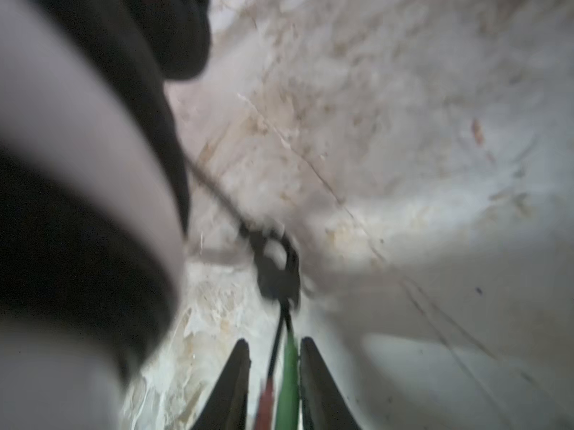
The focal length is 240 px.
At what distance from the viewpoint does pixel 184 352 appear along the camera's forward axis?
0.589ft

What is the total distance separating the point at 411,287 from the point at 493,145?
0.168 feet

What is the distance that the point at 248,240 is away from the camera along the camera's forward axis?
0.504 ft

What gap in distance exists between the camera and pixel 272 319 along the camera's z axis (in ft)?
0.426

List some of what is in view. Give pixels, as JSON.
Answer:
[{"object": "black cord", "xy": [280, 323]}]

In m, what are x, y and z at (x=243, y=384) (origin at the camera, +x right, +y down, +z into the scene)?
(-0.014, 0.051, 0.077)

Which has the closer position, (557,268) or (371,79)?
(557,268)

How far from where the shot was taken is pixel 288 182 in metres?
0.139

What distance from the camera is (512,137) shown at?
7.9 cm

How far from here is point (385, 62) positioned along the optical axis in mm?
113

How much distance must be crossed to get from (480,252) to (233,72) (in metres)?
0.210

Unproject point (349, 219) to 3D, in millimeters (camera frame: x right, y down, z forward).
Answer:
(28, 2, 110)

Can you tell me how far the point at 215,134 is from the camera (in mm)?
208

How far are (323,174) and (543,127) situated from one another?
0.248ft

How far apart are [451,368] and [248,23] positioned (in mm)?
250

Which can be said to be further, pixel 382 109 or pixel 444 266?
pixel 382 109

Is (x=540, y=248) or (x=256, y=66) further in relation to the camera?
(x=256, y=66)

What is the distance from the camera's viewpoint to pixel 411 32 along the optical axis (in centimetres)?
10.7
